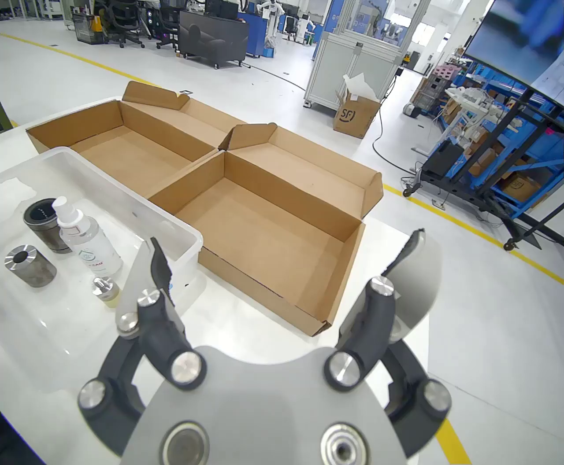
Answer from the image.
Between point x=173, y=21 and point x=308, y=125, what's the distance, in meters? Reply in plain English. Close to 2.93 m.
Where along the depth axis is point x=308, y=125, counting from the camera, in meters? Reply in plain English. About 2.23 m.
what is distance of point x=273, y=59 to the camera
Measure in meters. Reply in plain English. Point x=273, y=59 sits about 4.07 m away.
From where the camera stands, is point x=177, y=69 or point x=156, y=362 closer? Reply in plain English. Point x=156, y=362, it seems.
